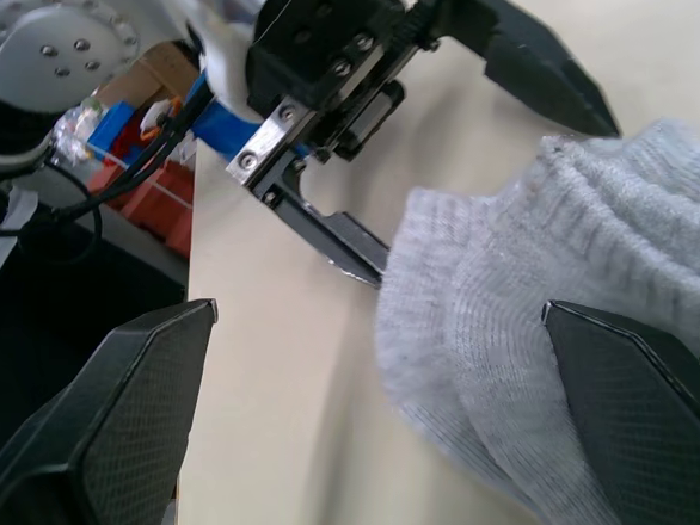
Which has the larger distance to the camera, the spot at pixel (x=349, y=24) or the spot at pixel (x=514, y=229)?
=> The spot at pixel (x=349, y=24)
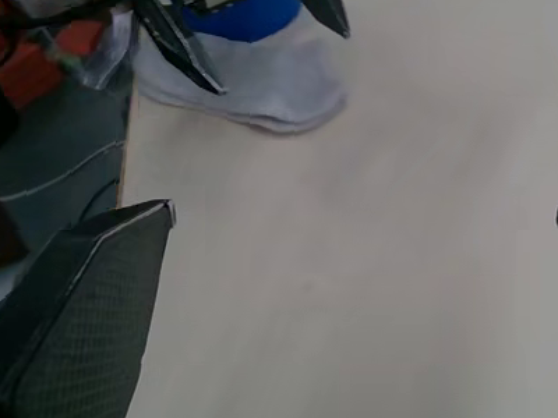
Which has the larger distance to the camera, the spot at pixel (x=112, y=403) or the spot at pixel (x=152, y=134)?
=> The spot at pixel (x=152, y=134)
